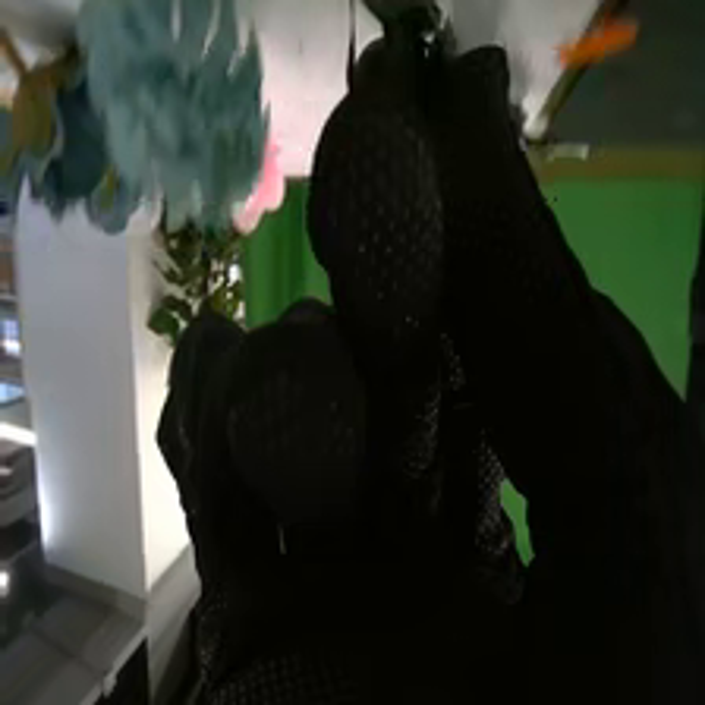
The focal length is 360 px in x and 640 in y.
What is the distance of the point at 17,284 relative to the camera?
2.607 m

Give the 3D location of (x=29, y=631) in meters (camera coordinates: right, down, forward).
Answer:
(-2.459, 1.193, 2.667)

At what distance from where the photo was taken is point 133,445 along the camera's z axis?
2.531 m

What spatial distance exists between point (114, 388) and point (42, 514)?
3.313 ft

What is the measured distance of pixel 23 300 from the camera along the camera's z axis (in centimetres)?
261.0

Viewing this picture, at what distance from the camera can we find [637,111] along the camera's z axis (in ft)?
0.490

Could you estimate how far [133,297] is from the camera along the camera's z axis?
243.5 centimetres

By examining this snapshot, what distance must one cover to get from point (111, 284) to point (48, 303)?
1.812 ft

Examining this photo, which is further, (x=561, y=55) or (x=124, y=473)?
(x=124, y=473)

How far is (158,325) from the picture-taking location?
2513 mm

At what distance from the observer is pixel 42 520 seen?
2.817 m

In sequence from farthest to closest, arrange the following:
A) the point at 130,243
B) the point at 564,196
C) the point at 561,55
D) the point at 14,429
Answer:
the point at 14,429 > the point at 130,243 > the point at 564,196 > the point at 561,55

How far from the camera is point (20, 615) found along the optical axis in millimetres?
2765

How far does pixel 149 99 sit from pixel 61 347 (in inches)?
128.77

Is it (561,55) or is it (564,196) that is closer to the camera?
(561,55)

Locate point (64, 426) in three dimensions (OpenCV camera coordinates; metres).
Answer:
(-2.193, 0.324, 2.650)

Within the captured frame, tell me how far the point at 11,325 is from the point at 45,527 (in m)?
1.310
